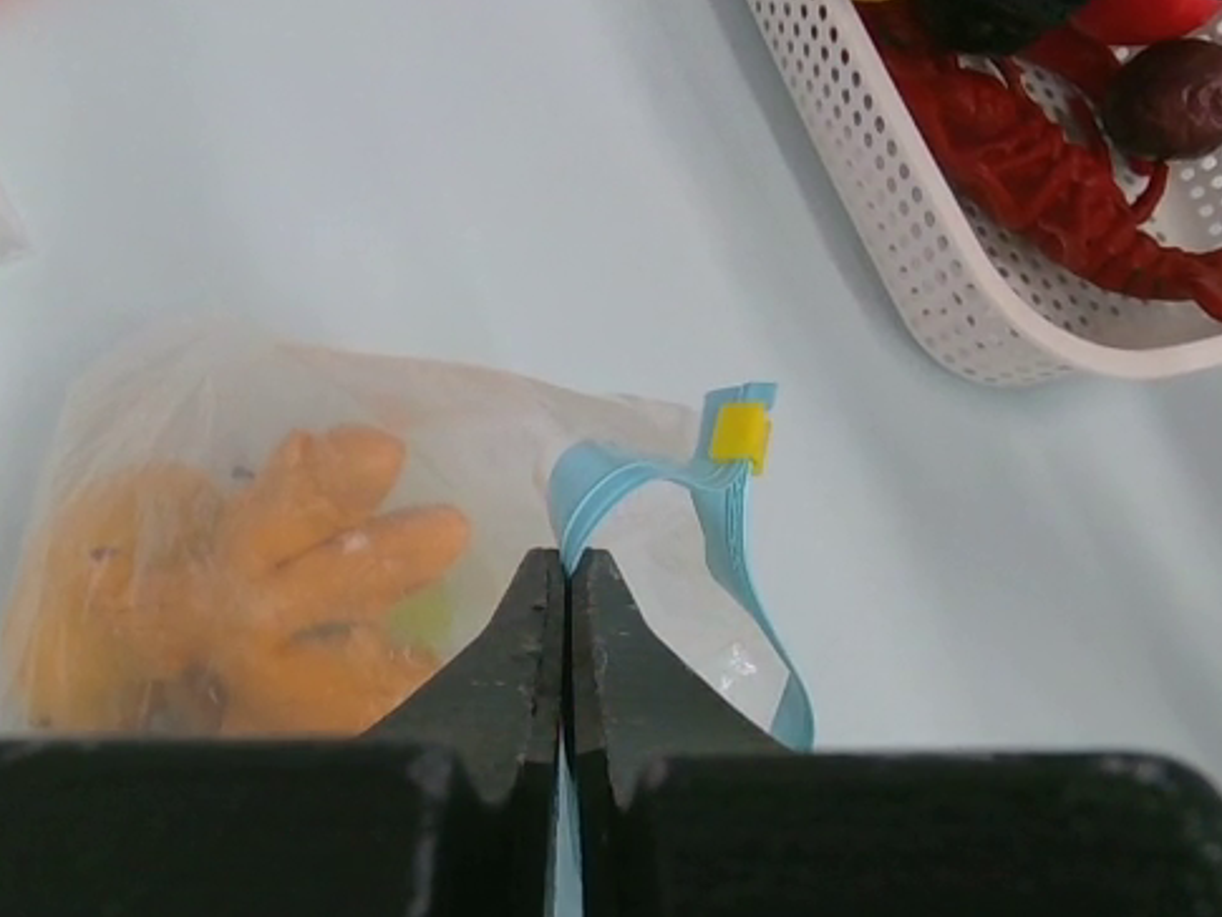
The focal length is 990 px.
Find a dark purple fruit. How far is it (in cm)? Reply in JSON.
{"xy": [1182, 94], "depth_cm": 46.2}
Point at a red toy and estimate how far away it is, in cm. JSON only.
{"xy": [1039, 185], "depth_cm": 44.1}
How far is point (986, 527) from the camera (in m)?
0.443
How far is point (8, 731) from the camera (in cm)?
32.6
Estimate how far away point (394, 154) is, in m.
0.428
